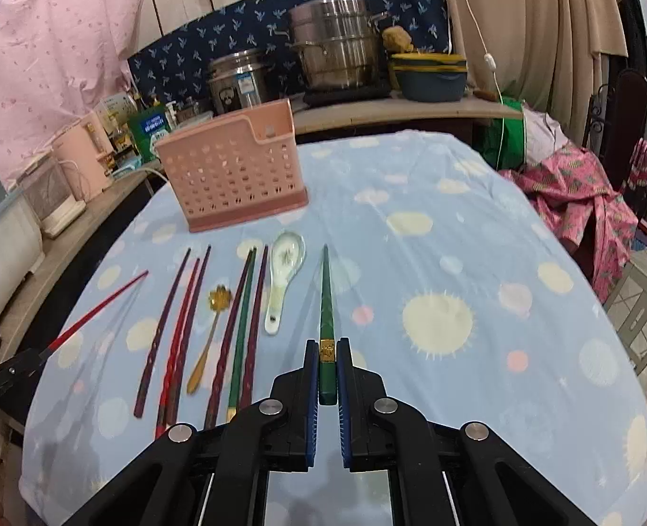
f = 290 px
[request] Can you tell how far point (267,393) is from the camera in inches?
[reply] The camera is 8.2 in from point (267,393).
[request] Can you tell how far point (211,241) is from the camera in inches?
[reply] The camera is 15.0 in from point (211,241).
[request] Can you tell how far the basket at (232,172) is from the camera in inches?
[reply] The camera is 14.0 in from the basket at (232,172).
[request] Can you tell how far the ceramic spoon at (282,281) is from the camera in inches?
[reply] The camera is 11.7 in from the ceramic spoon at (282,281).
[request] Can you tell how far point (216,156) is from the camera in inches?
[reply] The camera is 13.3 in from point (216,156).
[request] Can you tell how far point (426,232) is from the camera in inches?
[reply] The camera is 12.2 in from point (426,232).
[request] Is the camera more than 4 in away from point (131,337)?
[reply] yes
